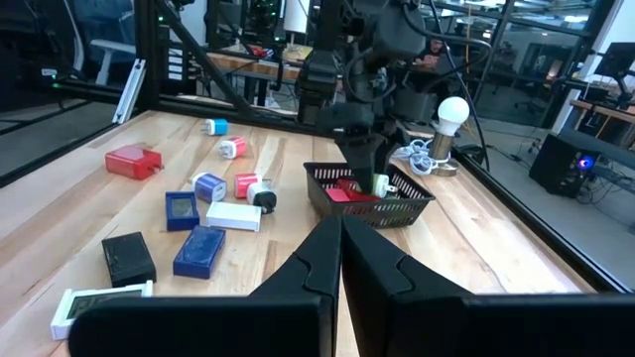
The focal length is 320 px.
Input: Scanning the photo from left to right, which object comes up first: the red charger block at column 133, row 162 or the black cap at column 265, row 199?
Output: The red charger block.
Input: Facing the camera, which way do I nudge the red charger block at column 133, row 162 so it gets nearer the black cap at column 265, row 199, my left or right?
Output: Left.
